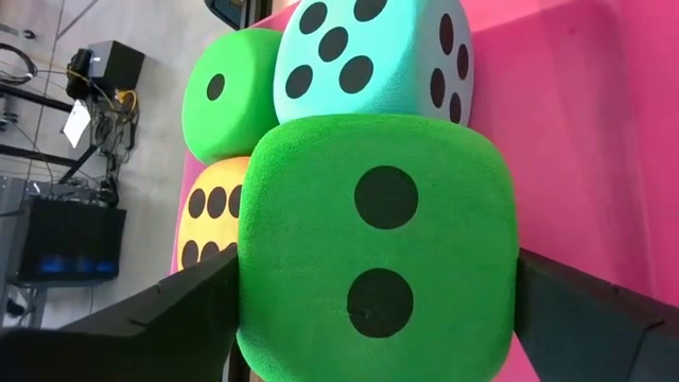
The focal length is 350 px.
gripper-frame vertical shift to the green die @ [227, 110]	Up 34 mm
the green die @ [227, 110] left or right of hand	Left
